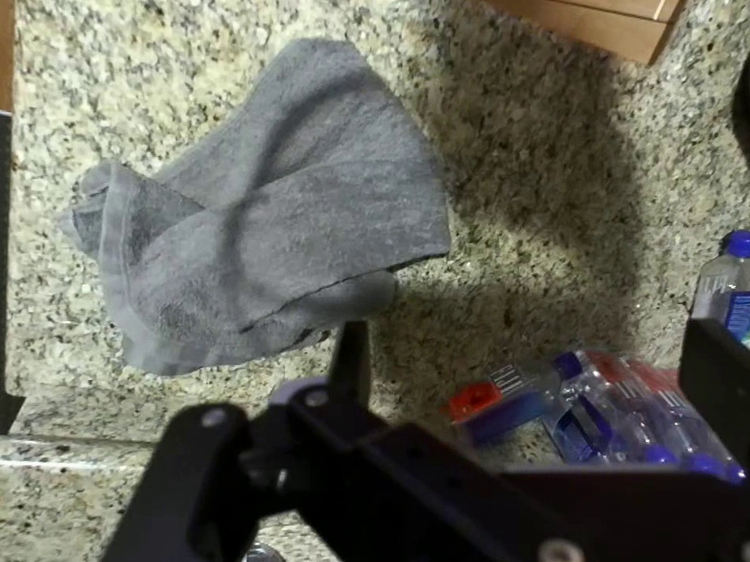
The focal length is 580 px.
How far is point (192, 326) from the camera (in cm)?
44.4
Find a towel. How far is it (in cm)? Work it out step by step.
Position in the image: (331, 208)
Edges: (110, 317), (418, 124)
Apparent size = √((418 - 110)² + (317 - 124)²) = 363 px
True size ≈ 30.8 cm
Distance from the camera = focal length × true size / apparent size = 580 × 30.8 / 363 = 49.2 cm
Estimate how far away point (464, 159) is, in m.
0.582
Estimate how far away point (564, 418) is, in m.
0.734
